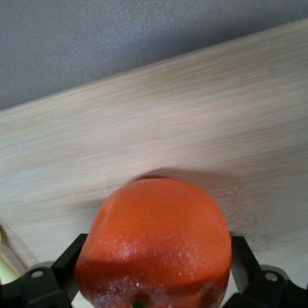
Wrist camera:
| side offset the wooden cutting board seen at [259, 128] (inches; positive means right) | +2.0 |
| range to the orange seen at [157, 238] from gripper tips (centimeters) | 6.5 |
